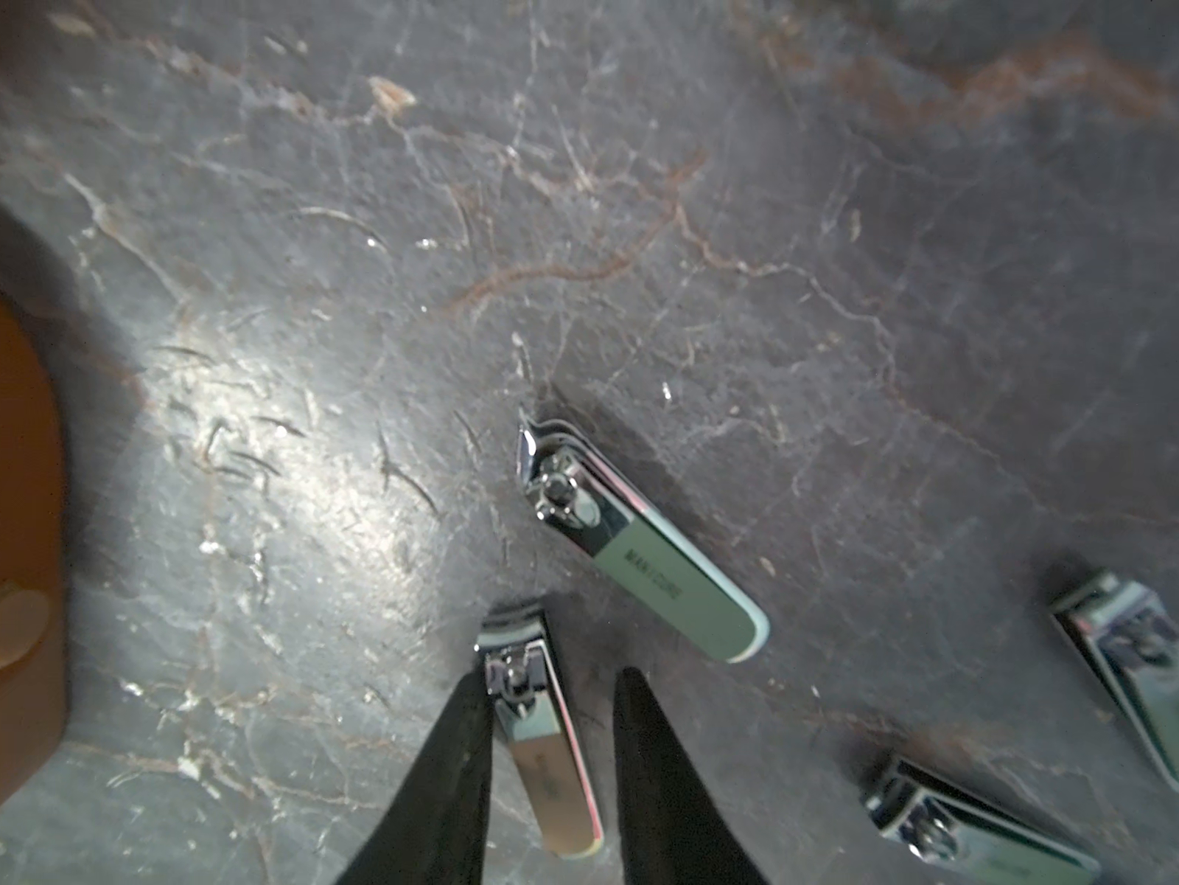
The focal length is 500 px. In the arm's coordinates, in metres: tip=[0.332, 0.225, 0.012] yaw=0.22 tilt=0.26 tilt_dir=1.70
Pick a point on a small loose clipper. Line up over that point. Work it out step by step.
Small loose clipper: pixel (548, 759)
Spot straight below the gripper: (558, 714)
Gap right in the picture ≈ -0.002 m
Gap up in the picture ≈ -0.008 m
Picture right, in the arm's axes = (cos(yaw), sin(yaw)) = (cos(0.22), sin(0.22)) = (0.976, 0.218)
Picture up, in the arm's axes = (-sin(yaw), cos(yaw)) = (-0.218, 0.976)
Move = gap right · picture right + gap up · picture up = -0.002 · (0.976, 0.218) + (-0.008) · (-0.218, 0.976) = (0.000, -0.008) m
New position = tip + move = (0.332, 0.225) + (0.000, -0.008) = (0.332, 0.217) m
Distance to move = √(0.000² + (-0.008)²) = 0.008 m
Lined up before moving (within 0.02 m)? 0.008 < 0.02, so yes
